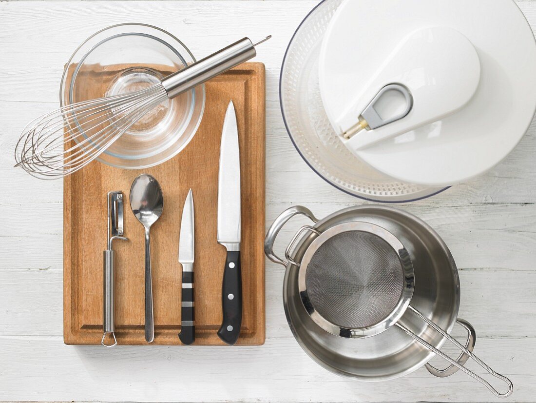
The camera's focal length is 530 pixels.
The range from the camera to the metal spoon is 26in.
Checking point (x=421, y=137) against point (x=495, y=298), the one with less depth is point (x=421, y=137).
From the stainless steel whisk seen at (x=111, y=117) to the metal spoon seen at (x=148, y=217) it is 5in.
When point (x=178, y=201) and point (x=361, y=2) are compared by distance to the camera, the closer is point (x=361, y=2).
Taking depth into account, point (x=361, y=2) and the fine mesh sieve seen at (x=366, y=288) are 13in apart.
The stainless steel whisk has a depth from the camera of 24in.
